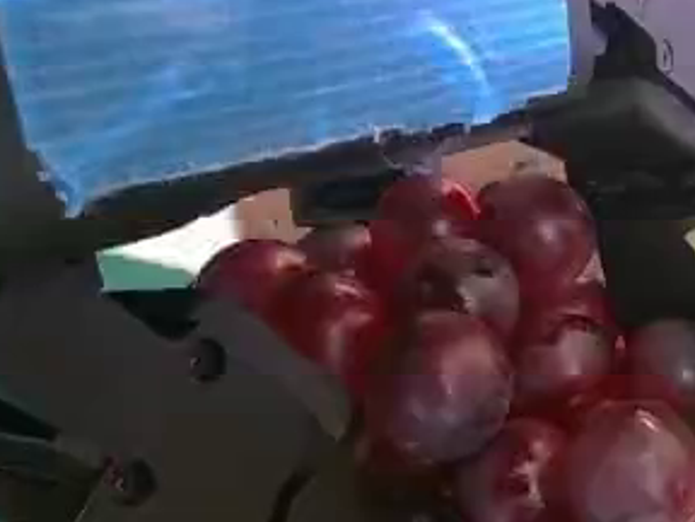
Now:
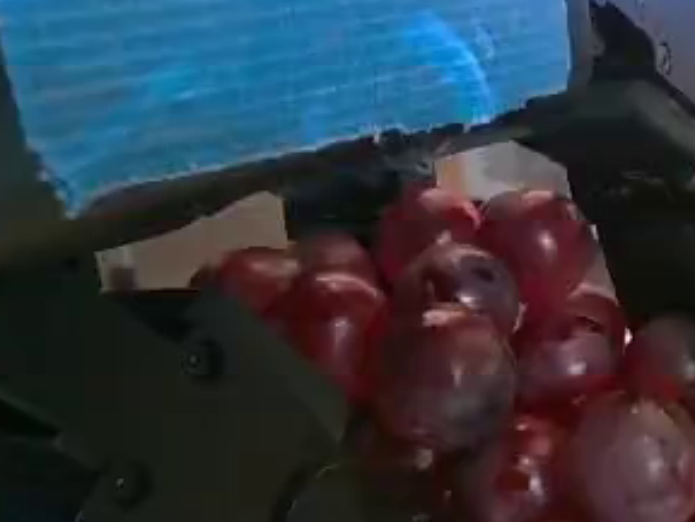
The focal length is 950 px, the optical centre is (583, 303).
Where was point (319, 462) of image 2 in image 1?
on the gripper
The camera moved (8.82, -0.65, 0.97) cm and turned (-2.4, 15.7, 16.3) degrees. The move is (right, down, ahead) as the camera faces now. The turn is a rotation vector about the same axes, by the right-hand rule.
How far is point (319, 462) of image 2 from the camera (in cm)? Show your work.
In image 1: it moves with the camera, so can't triangulate
Depth: about 8.9 cm
